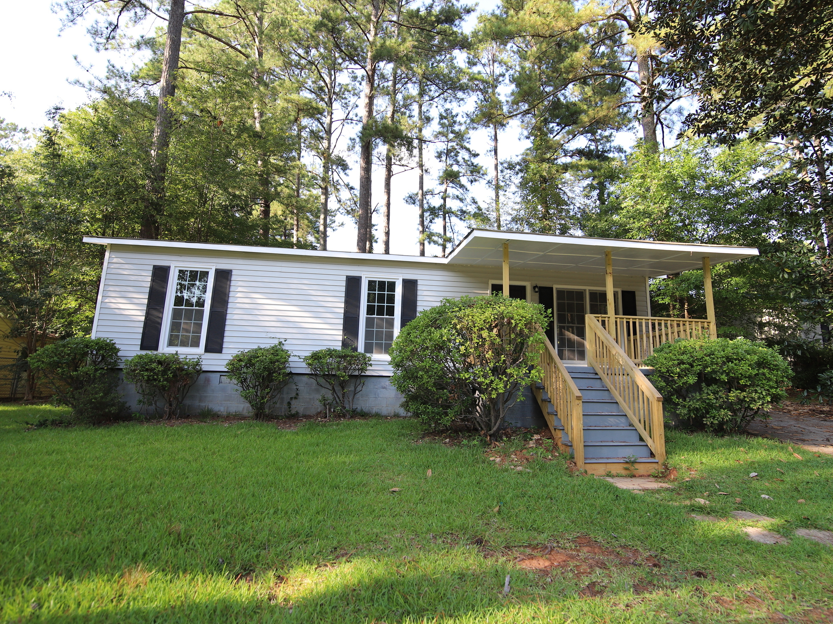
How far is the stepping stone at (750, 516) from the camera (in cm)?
390.7
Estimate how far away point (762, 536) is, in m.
3.490
